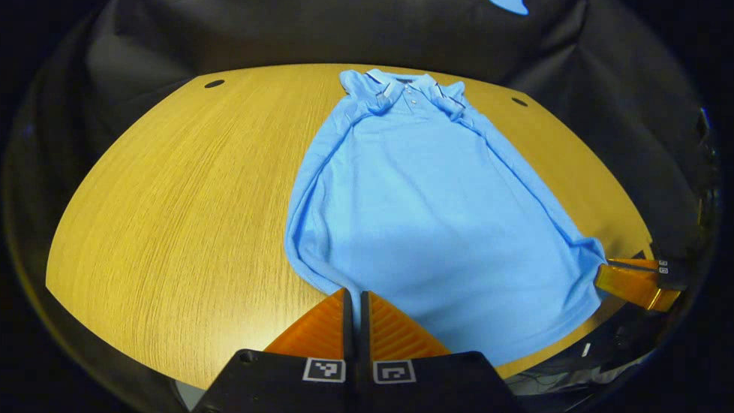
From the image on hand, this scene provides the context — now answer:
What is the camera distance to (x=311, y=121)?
320 millimetres

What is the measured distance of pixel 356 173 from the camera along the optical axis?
252 mm

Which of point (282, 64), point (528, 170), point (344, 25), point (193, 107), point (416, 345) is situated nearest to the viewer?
point (416, 345)

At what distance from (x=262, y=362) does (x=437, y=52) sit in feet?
2.489

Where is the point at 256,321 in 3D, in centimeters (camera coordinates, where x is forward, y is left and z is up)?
(14.3, 8.0, -9.6)

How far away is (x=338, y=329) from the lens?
0.324ft

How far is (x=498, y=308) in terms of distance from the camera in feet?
0.533

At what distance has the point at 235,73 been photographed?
1.602ft

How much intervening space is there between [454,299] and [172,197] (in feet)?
0.990

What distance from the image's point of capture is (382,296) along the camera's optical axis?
170mm

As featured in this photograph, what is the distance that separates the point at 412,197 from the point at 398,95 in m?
0.270

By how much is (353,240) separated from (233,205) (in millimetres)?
124

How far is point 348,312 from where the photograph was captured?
11.5cm

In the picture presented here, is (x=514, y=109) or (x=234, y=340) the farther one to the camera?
(x=514, y=109)

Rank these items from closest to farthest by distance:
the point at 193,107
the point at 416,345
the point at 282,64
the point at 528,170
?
the point at 416,345 → the point at 528,170 → the point at 193,107 → the point at 282,64

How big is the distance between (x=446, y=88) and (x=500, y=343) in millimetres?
508

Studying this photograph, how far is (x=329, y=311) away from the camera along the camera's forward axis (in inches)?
4.54

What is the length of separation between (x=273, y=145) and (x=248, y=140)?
0.042 metres

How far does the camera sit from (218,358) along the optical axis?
115 millimetres

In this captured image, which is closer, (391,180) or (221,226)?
(221,226)

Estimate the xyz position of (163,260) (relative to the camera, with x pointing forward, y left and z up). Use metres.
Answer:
(0.157, 0.187, -0.059)

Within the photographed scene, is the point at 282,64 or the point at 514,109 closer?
the point at 514,109

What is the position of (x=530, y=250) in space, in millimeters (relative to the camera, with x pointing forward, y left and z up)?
(202, -169, -53)
